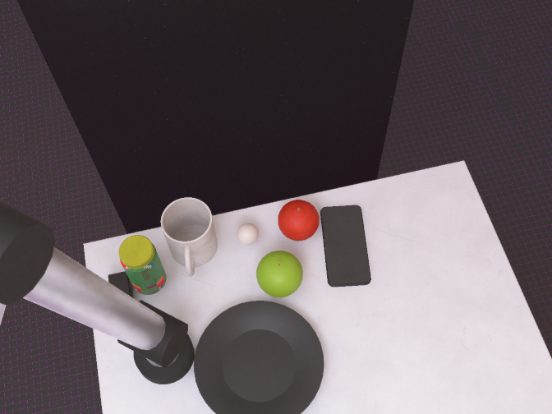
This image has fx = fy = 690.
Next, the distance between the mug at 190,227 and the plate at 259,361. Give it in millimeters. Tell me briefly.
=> Roughly 281 mm.
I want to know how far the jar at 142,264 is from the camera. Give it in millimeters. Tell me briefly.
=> Estimated at 1091 mm.
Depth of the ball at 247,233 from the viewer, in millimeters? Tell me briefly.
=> It's roughly 1209 mm from the lens.
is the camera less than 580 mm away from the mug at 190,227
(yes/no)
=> no
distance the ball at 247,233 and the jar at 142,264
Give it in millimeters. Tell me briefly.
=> Somewhere around 206 mm.
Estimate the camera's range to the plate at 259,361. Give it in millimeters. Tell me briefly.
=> I'd estimate 1134 mm.
